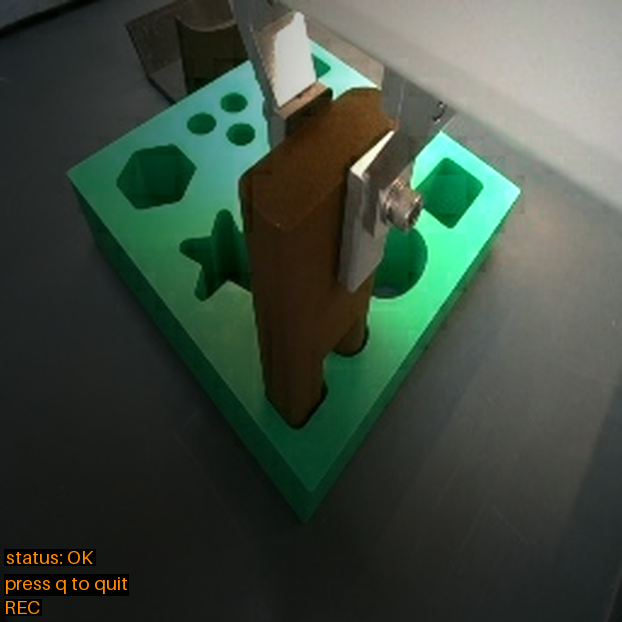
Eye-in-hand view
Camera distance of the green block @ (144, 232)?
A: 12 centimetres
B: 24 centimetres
B
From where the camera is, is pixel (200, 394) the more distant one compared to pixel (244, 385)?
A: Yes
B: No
A
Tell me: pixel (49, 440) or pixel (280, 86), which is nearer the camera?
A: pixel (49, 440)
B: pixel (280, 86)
B
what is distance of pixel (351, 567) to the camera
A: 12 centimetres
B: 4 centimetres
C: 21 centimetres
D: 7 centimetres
C
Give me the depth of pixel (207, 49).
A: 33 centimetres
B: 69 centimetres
A
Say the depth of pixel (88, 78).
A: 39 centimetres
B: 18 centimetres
A
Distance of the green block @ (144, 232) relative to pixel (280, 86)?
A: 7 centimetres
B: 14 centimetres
B
